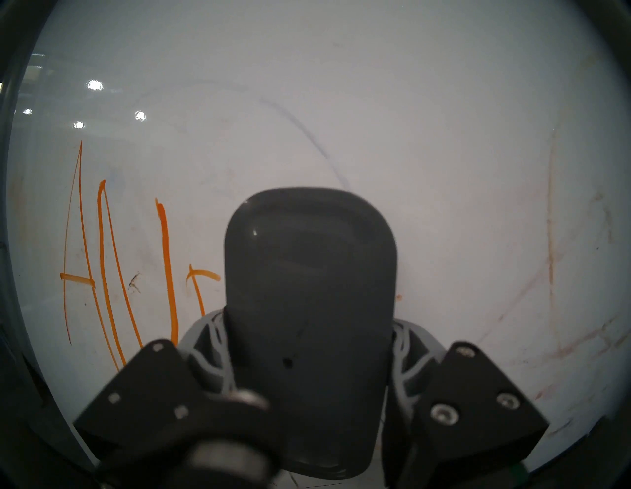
From pixel x=451, y=55 to the eraser at pixel x=309, y=273 it is 4 inches.
A string stretched from the small hooked stroke at pixel x=205, y=273 to pixel x=126, y=169 would measure 3 inches.
The estimated depth of the eraser at pixel x=309, y=273 from the camera is 3 inches.
